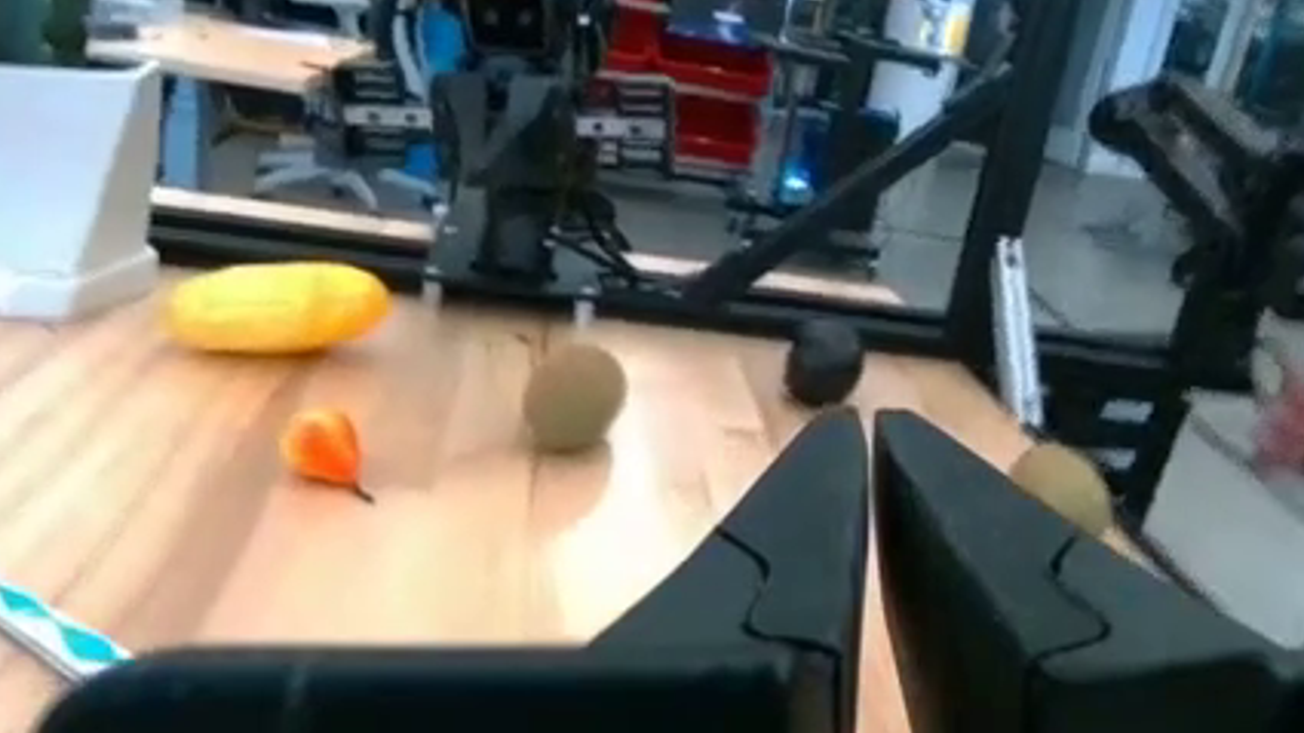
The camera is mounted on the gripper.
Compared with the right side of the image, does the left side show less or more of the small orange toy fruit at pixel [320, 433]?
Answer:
More
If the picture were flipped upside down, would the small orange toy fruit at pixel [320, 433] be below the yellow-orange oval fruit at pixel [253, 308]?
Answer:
No
